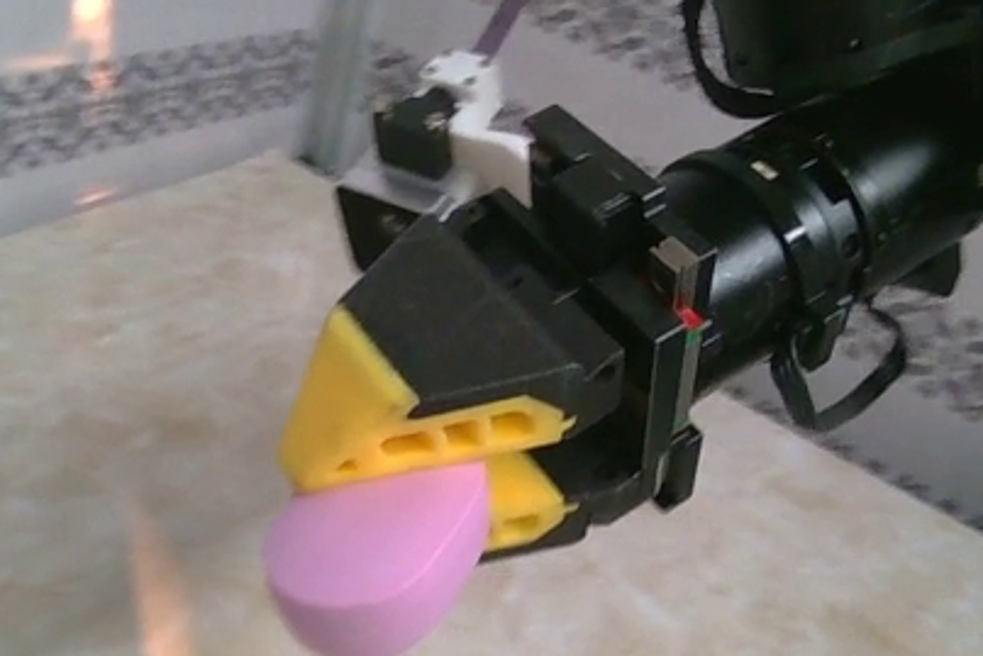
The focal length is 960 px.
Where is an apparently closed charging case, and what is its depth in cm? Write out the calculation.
Position in the image: (376, 571)
Endpoints: (271, 590), (482, 549)
Size in pixels = √((482 - 271)² + (590 - 549)²) = 215 px
Actual size ≈ 4.7 cm
Depth = focal length × actual size / size in pixels = 960 × 4.7 / 215 = 21.0 cm
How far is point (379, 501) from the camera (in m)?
0.21
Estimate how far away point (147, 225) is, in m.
0.71
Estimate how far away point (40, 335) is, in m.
0.58
